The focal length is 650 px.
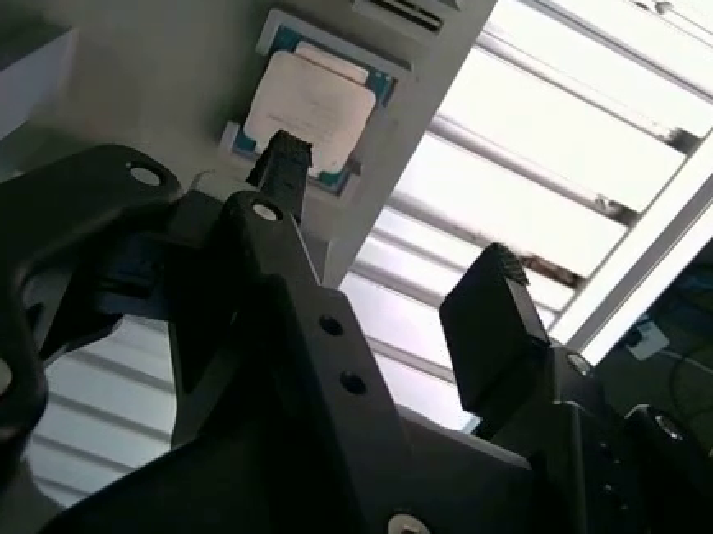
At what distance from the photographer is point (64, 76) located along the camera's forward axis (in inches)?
10.10

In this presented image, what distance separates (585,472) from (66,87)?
0.818ft

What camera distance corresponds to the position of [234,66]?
0.836 ft

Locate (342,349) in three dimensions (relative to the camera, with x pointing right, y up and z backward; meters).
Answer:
(-0.002, -0.011, -0.086)

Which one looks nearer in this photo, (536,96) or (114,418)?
(536,96)

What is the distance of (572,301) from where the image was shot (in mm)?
321

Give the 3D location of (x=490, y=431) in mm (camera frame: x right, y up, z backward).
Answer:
(25, -31, -123)

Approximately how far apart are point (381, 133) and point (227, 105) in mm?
64

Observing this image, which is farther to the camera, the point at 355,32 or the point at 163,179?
the point at 355,32

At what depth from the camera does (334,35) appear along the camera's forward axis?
237 millimetres

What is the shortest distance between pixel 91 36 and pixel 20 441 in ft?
0.746

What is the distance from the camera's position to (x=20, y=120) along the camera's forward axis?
0.761ft

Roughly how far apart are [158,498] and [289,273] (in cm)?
4.1

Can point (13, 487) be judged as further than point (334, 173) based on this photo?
No

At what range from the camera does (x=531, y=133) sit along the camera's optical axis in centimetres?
27.4

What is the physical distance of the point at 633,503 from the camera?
8.9cm

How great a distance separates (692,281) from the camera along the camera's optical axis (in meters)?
1.209

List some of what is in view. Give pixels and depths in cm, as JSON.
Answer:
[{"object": "cpu", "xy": [311, 112], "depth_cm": 24.9}]
